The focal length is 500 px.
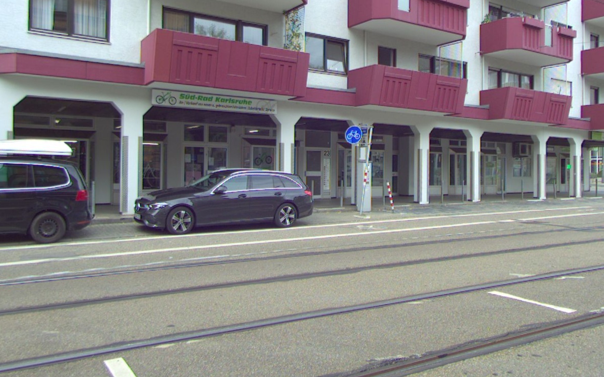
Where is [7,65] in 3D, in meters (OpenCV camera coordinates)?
(-6.92, -2.78, 11.55)

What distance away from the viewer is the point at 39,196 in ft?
33.2

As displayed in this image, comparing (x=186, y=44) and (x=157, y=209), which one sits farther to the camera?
(x=186, y=44)

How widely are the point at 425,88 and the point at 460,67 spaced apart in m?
4.42

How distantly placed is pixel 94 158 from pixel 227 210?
711 cm

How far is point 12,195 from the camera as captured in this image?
9863mm

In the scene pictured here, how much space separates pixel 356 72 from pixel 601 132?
1796cm

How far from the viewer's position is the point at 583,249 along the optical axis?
9.02 meters

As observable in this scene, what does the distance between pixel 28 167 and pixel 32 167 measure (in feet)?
0.24

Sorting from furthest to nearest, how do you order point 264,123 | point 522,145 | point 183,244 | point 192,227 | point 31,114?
point 522,145 > point 264,123 > point 31,114 > point 192,227 > point 183,244

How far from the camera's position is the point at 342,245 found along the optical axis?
31.3 ft

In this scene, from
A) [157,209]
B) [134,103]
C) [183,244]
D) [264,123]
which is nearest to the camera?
[183,244]

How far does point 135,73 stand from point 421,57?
14.2 m

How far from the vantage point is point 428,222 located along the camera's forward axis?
13225mm

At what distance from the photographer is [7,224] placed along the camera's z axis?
993 centimetres

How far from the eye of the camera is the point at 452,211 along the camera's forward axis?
54.5 feet

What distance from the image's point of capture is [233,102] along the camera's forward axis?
49.7 ft

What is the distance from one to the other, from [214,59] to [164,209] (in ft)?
14.3

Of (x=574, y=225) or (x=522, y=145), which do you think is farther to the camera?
(x=522, y=145)

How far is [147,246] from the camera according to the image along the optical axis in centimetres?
917

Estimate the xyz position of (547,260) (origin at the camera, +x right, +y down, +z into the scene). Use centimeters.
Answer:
(383, 108, 794)

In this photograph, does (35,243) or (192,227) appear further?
(192,227)

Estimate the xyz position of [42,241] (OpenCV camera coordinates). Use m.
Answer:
(-5.11, 1.00, 9.88)
